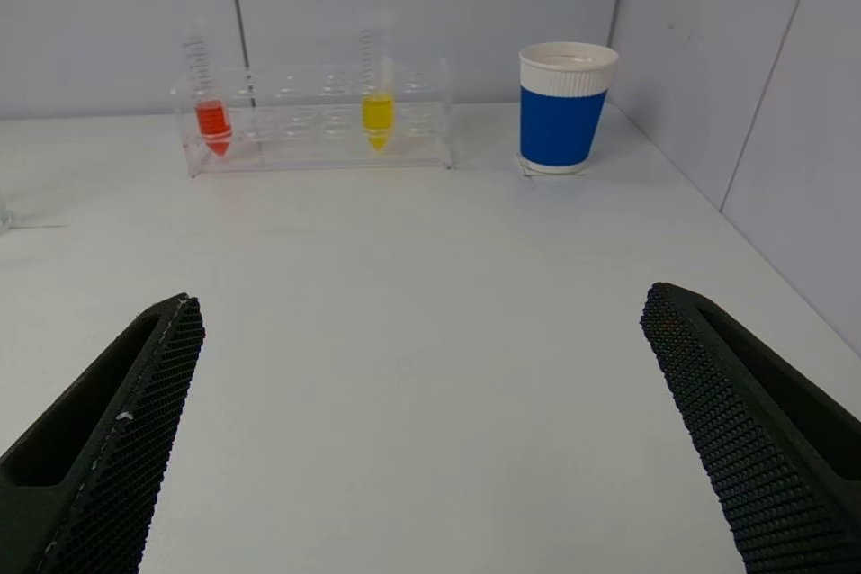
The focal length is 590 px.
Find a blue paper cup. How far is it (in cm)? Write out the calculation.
Pixel: (567, 68)
Opposite edges: (569, 42), (569, 173)
Size in pixels = 173 - 42 = 131 px
Physical size: about 10.7 cm
Distance = focal length * physical size / size in pixels = 590 * 10.7 / 131 = 48.2 cm
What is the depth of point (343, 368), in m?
0.318
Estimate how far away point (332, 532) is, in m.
0.239
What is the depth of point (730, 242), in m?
0.407
